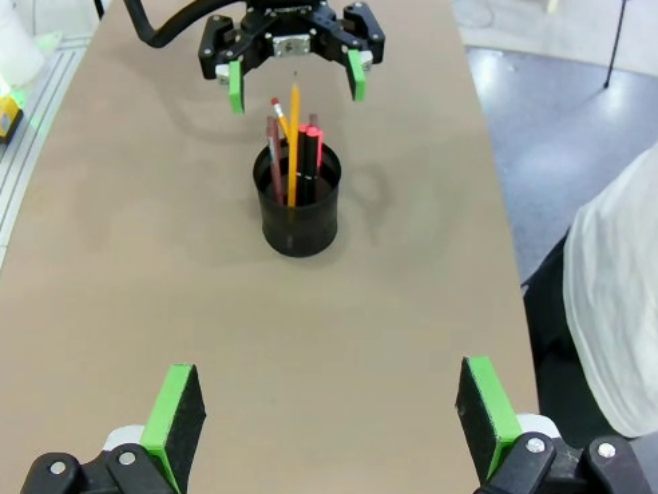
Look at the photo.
measured depth of point (583,64) ... 2150 millimetres
point (313,20)/point (343,387) closer to camera ... point (313,20)
distance from camera to point (233,363) ... 457 millimetres
range delta point (571,141) minus point (359,165) ... 1312 millimetres
